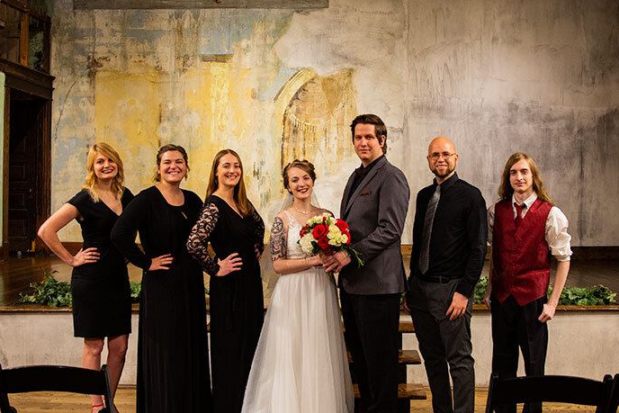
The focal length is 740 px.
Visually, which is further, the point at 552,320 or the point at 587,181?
the point at 587,181

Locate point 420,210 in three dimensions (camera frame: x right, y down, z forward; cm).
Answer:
(65, 3, 437)

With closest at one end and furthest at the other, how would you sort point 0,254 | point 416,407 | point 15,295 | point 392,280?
point 392,280 → point 416,407 → point 15,295 → point 0,254

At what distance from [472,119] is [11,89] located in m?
7.05

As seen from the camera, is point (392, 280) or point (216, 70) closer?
point (392, 280)

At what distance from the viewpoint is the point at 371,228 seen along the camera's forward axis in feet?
13.8

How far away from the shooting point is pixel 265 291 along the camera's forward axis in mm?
6908

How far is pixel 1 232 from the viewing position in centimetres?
1097

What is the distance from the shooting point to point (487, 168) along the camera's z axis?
1178 cm

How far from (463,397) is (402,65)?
8138mm

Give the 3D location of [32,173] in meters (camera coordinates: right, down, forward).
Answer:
(-4.42, -0.53, 11.84)

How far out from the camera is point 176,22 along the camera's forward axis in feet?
38.3

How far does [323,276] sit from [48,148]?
8773 mm

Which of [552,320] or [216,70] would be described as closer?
[552,320]

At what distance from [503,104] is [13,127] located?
786 centimetres

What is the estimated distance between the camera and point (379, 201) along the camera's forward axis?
4148 millimetres

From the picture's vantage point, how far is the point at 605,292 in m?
6.04

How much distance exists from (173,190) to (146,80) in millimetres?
7761

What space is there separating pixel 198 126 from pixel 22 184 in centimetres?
297

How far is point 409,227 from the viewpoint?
11723mm

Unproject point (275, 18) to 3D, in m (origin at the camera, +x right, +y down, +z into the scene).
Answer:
(-0.53, -2.97, 11.65)

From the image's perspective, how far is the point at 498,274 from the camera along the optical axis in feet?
14.1

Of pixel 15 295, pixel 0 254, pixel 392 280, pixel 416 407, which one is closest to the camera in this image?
pixel 392 280
